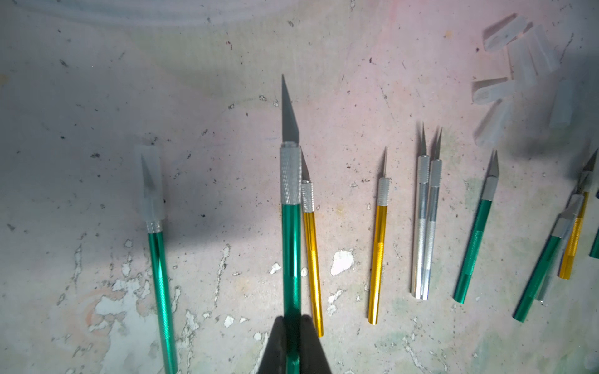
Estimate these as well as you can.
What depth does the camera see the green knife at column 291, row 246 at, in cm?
8.3
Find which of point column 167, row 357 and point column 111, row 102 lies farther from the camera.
point column 167, row 357
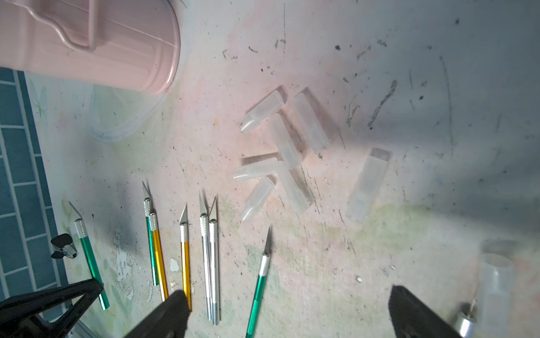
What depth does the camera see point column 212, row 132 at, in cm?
21.0
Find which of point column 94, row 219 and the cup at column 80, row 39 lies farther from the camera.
point column 94, row 219
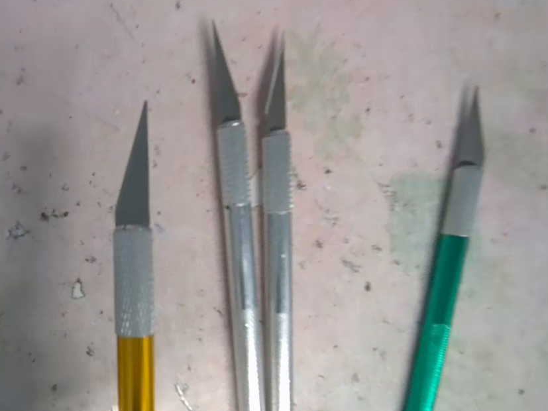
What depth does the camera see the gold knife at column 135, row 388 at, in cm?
7.7
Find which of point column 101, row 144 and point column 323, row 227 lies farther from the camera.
point column 323, row 227
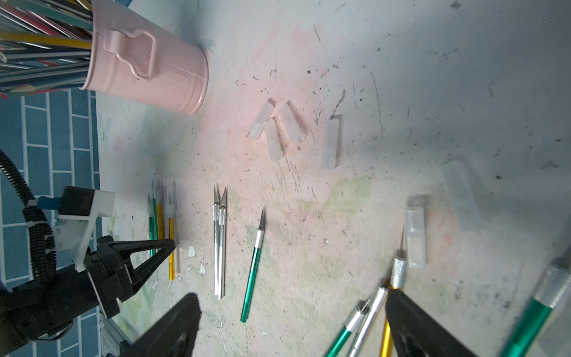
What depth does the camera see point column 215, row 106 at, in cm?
27.3
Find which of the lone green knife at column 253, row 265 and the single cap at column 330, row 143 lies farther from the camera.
lone green knife
